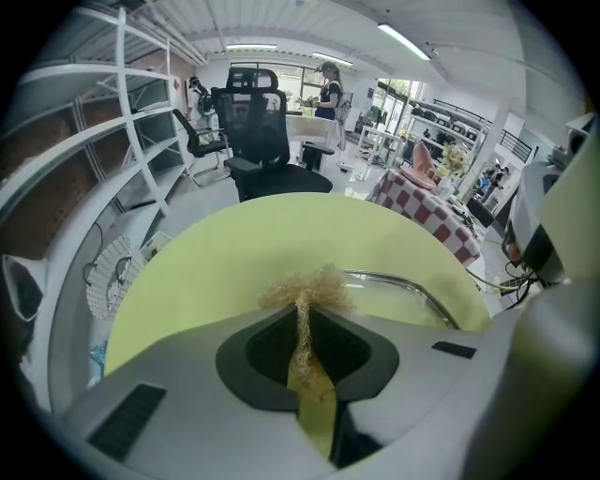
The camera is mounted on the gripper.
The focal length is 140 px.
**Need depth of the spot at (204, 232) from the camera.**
approximately 0.185 meters

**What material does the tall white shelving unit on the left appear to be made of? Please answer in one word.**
Metal

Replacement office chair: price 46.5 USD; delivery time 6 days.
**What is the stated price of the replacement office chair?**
46.5 USD

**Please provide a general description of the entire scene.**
The photo shows a bright indoor workspace seen through a wide-angle lens, with a gripper holding a frayed, straw-coloured item above a round yellow-green surface. Behind it are black office chairs, white shelving and a table covered with a red-and-white checked cloth. A person in dark clothing stands further back, near the windows.

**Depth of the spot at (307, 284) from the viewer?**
approximately 0.117 meters

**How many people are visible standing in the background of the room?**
One person

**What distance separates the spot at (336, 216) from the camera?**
approximately 0.243 meters

